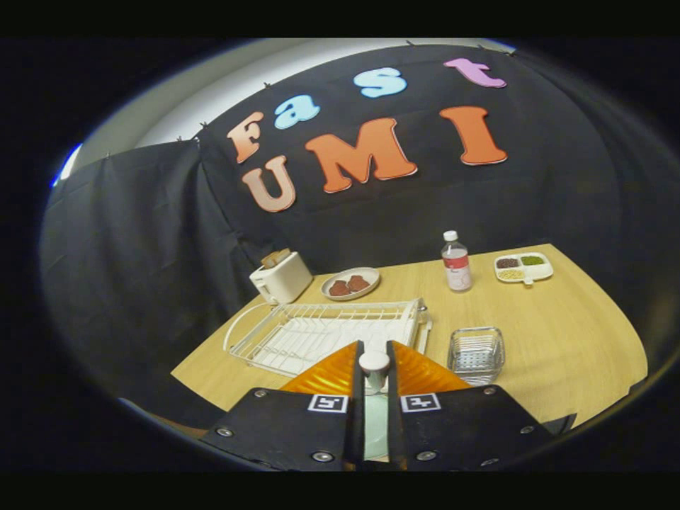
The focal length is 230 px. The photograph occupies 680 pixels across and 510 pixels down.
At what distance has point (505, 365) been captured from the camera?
0.899 feet

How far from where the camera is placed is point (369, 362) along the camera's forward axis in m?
0.103

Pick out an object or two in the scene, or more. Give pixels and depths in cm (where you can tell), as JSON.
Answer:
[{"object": "cream toaster", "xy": [281, 278], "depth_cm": 77.4}, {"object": "small clear basket", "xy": [477, 352]}, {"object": "oval dish", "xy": [351, 284], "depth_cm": 74.4}, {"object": "tabletop", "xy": [567, 339]}, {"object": "white wire dish rack", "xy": [326, 333]}, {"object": "upright clear bottle", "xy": [456, 262]}]

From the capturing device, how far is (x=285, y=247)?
112.6 cm

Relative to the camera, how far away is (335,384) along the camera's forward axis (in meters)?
0.086

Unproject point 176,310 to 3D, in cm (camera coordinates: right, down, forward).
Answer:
(-83.2, 29.9, 91.7)

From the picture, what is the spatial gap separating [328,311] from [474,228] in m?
0.575

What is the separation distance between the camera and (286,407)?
0.063 m

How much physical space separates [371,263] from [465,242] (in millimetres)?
386

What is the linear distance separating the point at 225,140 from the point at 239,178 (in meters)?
0.266

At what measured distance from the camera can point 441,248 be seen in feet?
2.562

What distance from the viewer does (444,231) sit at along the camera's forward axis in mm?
746

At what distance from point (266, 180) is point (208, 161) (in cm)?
48.2

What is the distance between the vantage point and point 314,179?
2.845 ft

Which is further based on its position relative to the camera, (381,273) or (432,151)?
(381,273)

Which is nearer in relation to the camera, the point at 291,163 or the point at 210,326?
the point at 291,163

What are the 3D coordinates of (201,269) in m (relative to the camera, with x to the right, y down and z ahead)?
(-0.758, 0.080, 1.104)

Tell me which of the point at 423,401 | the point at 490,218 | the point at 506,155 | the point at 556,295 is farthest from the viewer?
the point at 490,218
